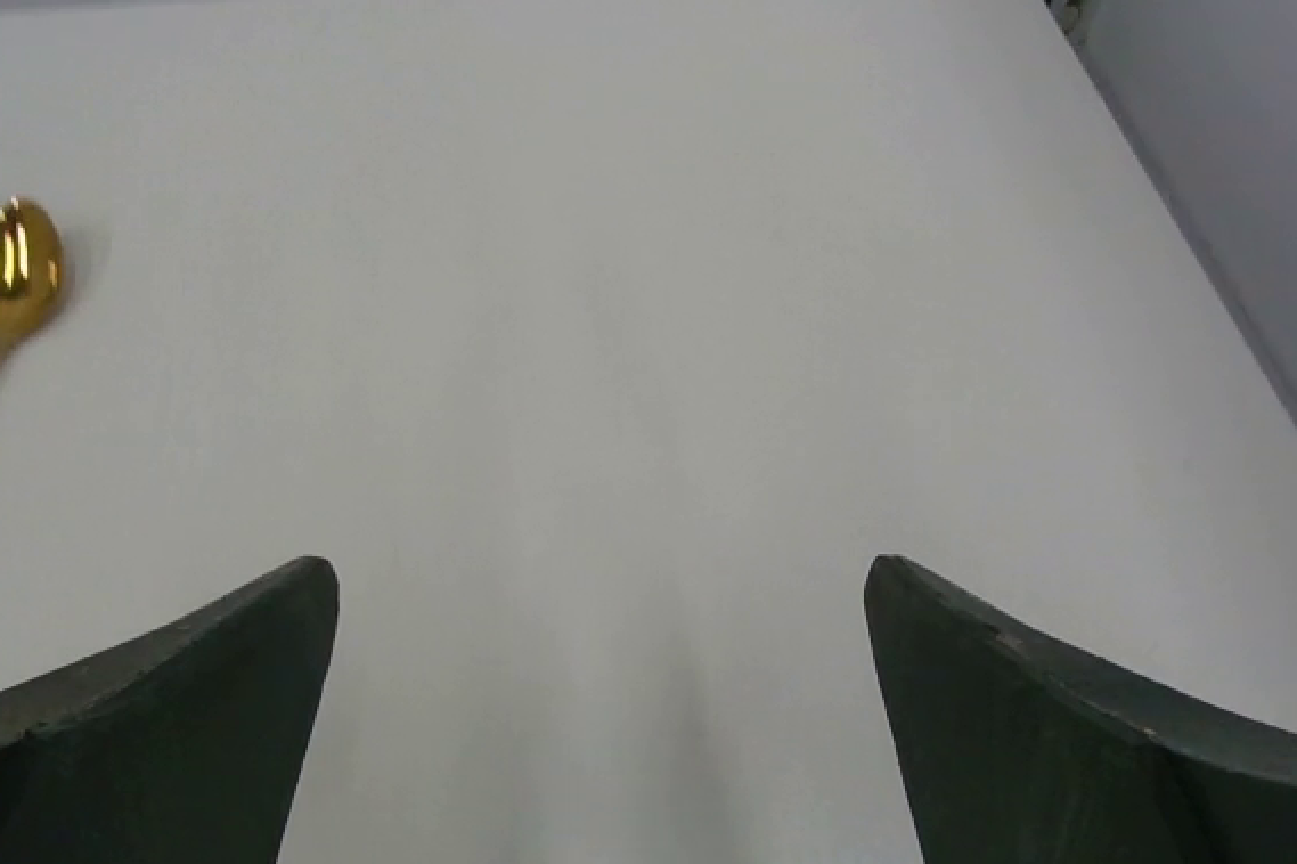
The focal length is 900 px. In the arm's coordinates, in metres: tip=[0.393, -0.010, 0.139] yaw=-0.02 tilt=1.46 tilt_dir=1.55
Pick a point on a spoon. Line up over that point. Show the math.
Spoon: at (17, 270)
Going straight down, the gripper lands at: (615, 768)
Error right in the image ≈ -0.217 m
Error up in the image ≈ 0.170 m
Image right, in the arm's axes = (cos(yaw), sin(yaw)) = (cos(-0.02), sin(-0.02)) = (1.000, -0.020)
Image up, in the arm's axes = (-sin(yaw), cos(yaw)) = (0.020, 1.000)
Move = error right * image right + error up * image up = -0.217 * (1.000, -0.020) + 0.170 * (0.020, 1.000) = (-0.214, 0.174) m
Target = tip + move = (0.393, -0.010) + (-0.214, 0.174) = (0.179, 0.164) m
Distance to move = sqrt((-0.214)^2 + 0.174^2) = 0.276 m
Lined up before the move (within 0.02 m)? 0.276 >= 0.02, so no
